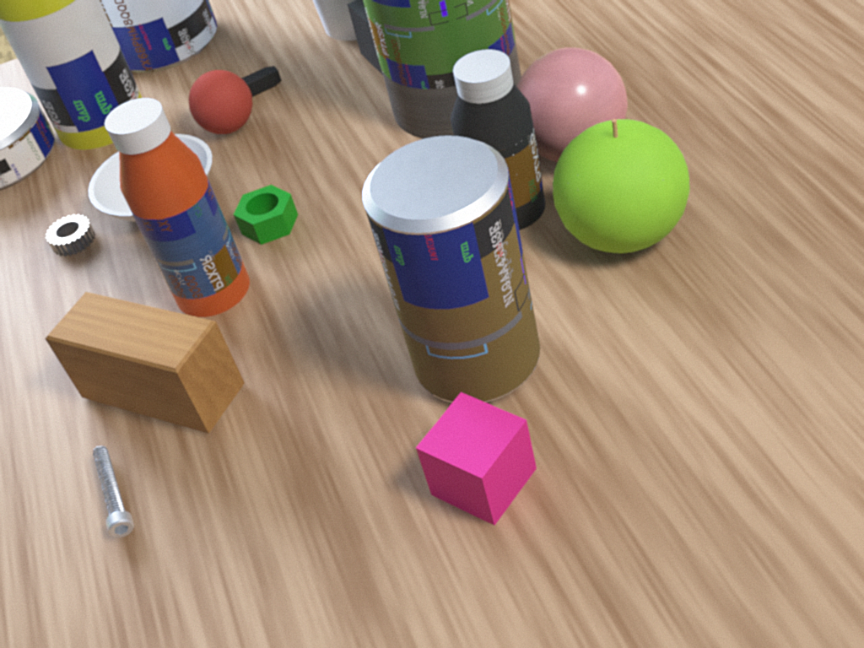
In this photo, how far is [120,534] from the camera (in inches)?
21.63

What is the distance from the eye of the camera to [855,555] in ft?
1.54

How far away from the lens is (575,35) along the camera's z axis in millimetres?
782

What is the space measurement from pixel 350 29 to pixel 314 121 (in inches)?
3.83

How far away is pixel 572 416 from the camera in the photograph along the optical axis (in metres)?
0.55

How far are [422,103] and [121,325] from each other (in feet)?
0.79

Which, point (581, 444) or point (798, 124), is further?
point (798, 124)

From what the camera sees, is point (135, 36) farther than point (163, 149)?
Yes

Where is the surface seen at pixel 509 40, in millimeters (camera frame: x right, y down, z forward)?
(48, -176, 704)

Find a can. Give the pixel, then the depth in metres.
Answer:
(455,266), 0.497 metres

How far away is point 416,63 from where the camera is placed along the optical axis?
2.257 ft

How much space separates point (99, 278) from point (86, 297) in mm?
95

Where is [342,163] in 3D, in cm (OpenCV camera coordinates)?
(-5.8, -10.3, 73.1)

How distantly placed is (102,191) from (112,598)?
0.996 feet

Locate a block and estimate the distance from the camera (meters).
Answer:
[147, 360], 0.561 meters

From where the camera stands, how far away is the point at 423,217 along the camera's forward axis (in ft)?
1.59

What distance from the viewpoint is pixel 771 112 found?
683 mm

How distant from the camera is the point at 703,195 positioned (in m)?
0.64
